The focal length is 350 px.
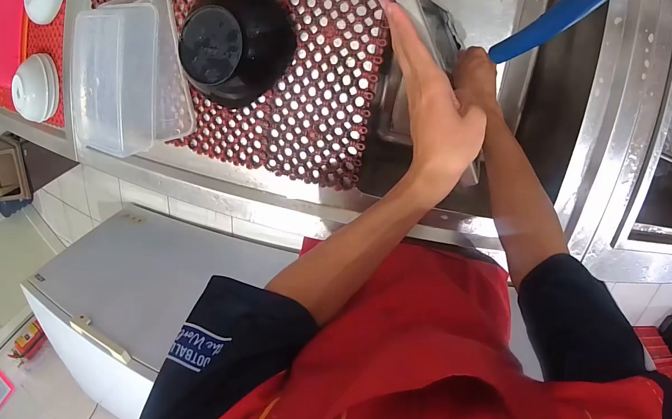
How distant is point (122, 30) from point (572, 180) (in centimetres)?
68.4

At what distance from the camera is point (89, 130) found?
542 millimetres

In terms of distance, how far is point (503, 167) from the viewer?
38.1 cm

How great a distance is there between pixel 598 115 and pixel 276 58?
0.485 m

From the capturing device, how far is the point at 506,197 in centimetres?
36.5

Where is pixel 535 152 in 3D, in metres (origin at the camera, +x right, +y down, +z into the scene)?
(0.397, -0.104, 0.604)

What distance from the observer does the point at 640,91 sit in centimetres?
31.7

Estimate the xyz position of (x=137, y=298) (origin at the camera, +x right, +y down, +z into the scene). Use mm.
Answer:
(-1061, 507, 1586)

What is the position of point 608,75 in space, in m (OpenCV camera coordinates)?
(0.364, -0.170, 0.332)

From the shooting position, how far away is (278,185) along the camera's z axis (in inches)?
20.42

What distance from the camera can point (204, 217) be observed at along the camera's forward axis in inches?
64.24

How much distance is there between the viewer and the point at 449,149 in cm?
27.1

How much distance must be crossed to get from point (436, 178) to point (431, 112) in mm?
55

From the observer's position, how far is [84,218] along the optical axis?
1.980 metres

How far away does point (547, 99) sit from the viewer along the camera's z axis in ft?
1.810
